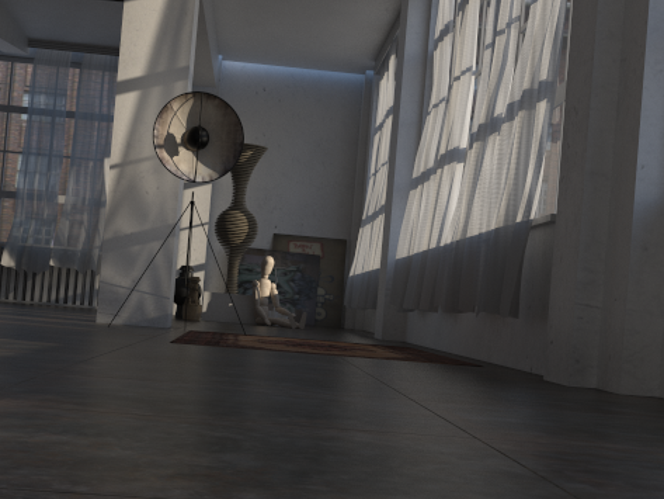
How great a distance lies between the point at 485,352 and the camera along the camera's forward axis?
8275 mm

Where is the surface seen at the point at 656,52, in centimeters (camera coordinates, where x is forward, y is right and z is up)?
(529, 139, 84)

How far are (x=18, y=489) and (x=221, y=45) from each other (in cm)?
1706

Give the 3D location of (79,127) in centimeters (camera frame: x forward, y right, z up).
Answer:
(1906, -382, 185)

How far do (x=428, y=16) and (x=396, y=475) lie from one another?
36.9 ft

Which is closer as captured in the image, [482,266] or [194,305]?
[482,266]

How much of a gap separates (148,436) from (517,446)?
806 mm

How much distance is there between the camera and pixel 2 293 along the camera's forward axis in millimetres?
18808

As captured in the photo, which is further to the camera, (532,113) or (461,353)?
(461,353)

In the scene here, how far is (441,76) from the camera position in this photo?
11603 mm

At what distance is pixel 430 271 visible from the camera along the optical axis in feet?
31.8

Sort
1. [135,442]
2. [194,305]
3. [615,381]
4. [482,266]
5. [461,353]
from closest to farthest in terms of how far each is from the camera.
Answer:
[135,442] < [615,381] < [482,266] < [461,353] < [194,305]

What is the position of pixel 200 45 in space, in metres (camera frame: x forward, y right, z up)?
(15.93, -1.67, 2.58)

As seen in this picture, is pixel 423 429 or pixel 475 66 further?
pixel 475 66

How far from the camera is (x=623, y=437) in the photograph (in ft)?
9.93

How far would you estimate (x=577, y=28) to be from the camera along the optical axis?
19.7ft

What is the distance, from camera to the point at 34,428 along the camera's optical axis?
7.43 ft

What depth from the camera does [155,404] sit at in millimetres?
2962

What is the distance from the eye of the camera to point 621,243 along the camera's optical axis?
17.7 feet

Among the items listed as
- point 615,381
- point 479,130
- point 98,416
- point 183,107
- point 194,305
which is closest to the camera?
point 98,416

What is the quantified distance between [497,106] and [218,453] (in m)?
6.33

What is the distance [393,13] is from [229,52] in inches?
159

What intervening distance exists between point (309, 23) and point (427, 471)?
14.7 metres
